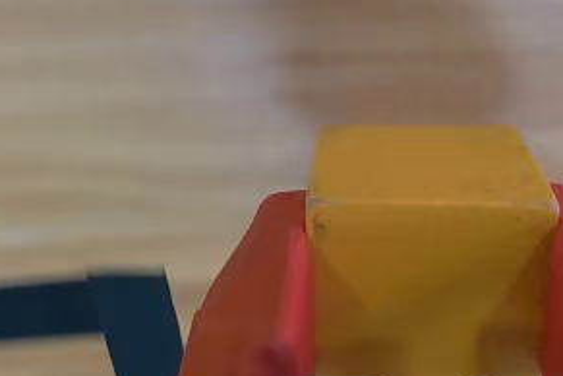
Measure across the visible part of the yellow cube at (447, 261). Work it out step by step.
Real size ~ 3.9 cm
Edges: (314, 261), (546, 261)
Size in pixels = 546 - 314 = 232 px
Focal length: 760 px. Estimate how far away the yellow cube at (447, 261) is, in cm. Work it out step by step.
Distance from the camera = focal length * real size / size in pixels = 760 * 3.9 / 232 = 12.8 cm
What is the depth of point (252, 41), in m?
0.165
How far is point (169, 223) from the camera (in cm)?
18.5
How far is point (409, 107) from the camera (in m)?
0.174
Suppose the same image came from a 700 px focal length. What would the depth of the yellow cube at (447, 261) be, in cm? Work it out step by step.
Distance from the camera = focal length * real size / size in pixels = 700 * 3.9 / 232 = 11.8 cm
